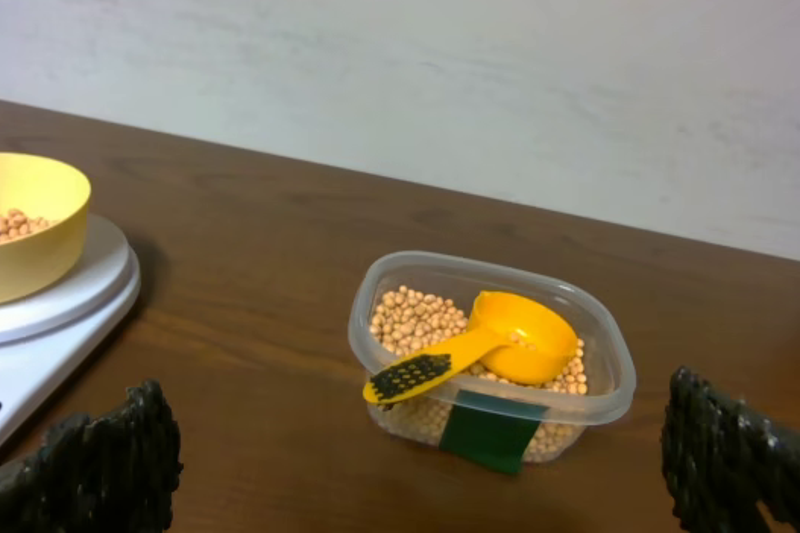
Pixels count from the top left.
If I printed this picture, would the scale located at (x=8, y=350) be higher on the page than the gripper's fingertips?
yes
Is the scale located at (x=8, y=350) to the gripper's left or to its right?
left
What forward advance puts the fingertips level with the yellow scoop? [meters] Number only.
0.146
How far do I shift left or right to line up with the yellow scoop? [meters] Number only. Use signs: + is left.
-0.047
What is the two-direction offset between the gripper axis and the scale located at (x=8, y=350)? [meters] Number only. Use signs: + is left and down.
[0.218, 0.084]
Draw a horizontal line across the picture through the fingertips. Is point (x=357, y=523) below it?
yes
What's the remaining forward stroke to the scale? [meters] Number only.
0.146
